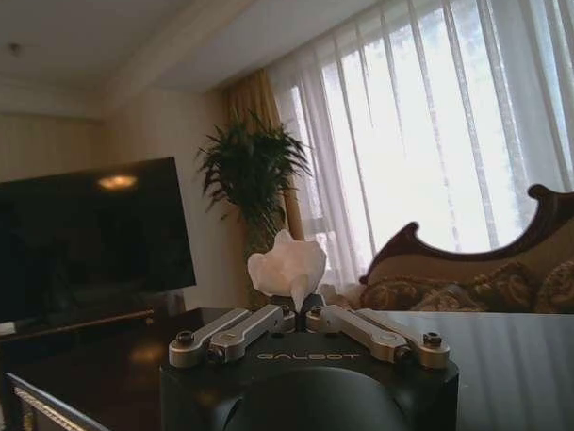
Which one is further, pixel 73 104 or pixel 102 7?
pixel 73 104

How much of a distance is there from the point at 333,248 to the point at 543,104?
1578 mm

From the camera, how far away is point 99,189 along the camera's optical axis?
2.476 metres

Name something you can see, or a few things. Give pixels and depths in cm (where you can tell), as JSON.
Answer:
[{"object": "paper scrap", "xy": [287, 266]}, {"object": "tabletop", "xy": [517, 365]}, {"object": "sofa", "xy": [489, 271], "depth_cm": 157.6}]

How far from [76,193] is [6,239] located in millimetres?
531

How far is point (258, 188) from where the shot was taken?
7.453 ft

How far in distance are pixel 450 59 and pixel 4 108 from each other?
311.0 cm

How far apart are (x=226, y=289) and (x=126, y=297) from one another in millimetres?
827

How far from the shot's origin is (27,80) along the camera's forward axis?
2.718m

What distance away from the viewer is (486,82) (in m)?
2.094

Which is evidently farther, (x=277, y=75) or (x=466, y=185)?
(x=277, y=75)

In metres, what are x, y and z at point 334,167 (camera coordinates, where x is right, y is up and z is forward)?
(0.352, 0.360, 2.775)

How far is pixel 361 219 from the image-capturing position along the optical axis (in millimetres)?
2660

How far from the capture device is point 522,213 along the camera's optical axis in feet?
6.673

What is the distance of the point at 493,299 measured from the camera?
1403 millimetres

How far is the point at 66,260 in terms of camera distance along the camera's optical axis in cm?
241.4

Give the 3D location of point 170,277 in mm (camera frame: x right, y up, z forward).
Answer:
(-806, -430, 2522)

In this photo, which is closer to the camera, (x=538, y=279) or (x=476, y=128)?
(x=538, y=279)
